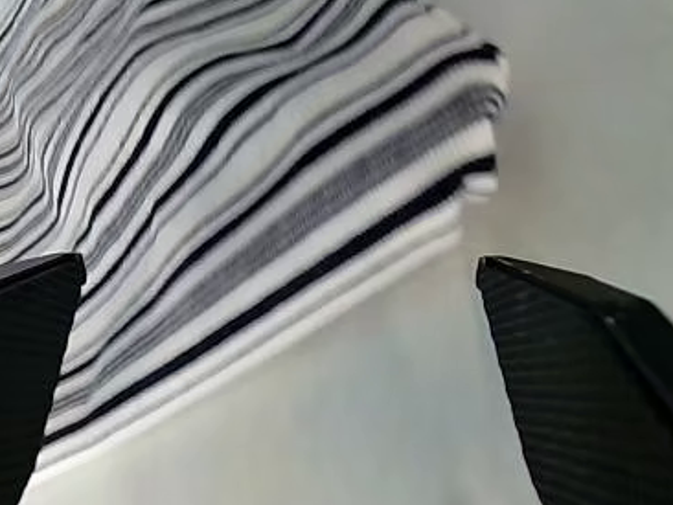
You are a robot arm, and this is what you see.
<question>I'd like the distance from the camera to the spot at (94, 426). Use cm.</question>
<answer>That's 19.2 cm.</answer>
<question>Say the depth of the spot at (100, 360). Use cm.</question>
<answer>I'd estimate 19.1 cm.</answer>
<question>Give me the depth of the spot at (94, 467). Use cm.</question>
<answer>Approximately 19.5 cm.</answer>
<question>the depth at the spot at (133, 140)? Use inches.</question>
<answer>Depth: 7.7 in.</answer>
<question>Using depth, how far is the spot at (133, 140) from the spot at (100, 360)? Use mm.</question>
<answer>Around 80 mm, point to point.</answer>
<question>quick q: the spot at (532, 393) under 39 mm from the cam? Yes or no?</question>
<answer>no</answer>
